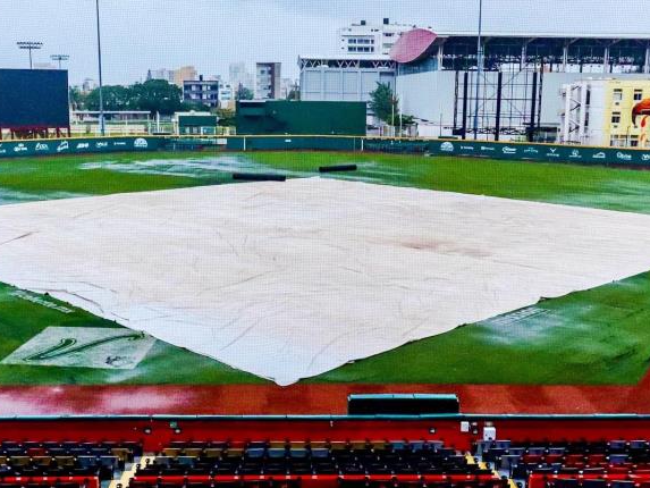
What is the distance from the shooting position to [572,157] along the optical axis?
213ft

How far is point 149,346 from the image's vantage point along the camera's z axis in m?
18.8

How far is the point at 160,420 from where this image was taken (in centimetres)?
1273

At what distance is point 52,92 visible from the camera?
220 ft

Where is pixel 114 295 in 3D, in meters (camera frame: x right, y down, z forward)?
(-6.05, 1.48, 22.46)

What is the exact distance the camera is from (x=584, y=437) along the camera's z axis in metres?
13.2

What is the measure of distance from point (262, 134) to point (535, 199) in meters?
39.0

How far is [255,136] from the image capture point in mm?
75649

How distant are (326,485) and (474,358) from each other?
8611mm

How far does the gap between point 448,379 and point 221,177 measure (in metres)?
37.6

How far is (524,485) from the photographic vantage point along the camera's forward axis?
1131 centimetres

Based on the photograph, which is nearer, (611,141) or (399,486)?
(399,486)

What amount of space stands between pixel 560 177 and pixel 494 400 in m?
41.9

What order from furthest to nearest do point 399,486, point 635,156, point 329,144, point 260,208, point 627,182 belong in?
point 329,144 > point 635,156 > point 627,182 > point 260,208 > point 399,486

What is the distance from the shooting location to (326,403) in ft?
51.5

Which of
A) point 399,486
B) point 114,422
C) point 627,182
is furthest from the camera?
point 627,182

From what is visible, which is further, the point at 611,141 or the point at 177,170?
the point at 611,141

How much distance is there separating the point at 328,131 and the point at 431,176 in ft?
80.8

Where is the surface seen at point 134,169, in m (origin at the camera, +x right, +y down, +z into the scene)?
(-14.06, -5.48, 57.80)

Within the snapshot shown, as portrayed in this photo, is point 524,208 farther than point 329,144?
No

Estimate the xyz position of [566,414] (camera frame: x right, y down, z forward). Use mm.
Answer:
(4290, 3033, 14050)

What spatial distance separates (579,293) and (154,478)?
1656 centimetres

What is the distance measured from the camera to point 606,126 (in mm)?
74640
